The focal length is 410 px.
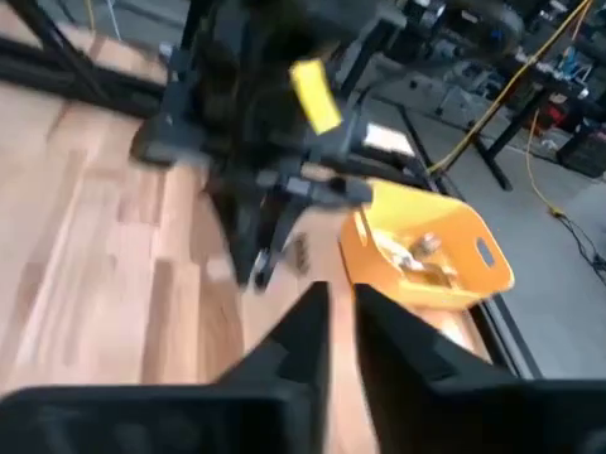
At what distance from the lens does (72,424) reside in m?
0.036

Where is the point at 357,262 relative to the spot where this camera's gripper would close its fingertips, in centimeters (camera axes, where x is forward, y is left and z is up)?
(36.7, -5.2, -2.3)

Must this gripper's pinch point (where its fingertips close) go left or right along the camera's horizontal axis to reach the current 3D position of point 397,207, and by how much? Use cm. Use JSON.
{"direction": "right", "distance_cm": 11.5}

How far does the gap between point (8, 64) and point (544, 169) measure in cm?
401.4

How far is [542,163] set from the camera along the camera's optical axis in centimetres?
367.6

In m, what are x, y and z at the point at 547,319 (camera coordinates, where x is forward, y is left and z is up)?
(2.111, -1.272, -0.484)

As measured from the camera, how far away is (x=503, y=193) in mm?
2928

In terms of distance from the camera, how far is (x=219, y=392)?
0.035 m

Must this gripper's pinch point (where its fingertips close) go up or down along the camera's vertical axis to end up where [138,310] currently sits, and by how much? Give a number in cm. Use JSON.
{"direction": "down", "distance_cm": 5.5}

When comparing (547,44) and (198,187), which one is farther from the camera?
(547,44)

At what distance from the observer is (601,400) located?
1.37 inches

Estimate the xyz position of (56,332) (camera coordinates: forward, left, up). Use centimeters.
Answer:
(32.3, 19.5, -8.3)

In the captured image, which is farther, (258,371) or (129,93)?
(129,93)

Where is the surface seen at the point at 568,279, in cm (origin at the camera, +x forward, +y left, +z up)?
(248.0, -162.7, -32.1)

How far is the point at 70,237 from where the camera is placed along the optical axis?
38.2cm

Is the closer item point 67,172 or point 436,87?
point 67,172

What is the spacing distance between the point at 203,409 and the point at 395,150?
0.738 m

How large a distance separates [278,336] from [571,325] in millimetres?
2582

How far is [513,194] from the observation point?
9.784 feet

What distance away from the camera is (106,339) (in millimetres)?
335

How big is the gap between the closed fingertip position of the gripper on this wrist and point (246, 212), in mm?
181

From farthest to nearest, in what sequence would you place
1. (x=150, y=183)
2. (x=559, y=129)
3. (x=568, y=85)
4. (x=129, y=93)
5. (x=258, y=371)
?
(x=559, y=129), (x=568, y=85), (x=129, y=93), (x=150, y=183), (x=258, y=371)

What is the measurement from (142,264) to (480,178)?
2.936 m

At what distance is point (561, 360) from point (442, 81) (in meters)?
2.460

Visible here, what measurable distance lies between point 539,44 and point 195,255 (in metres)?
2.485

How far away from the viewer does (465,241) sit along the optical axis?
57.2cm

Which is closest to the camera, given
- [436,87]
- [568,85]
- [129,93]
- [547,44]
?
[129,93]
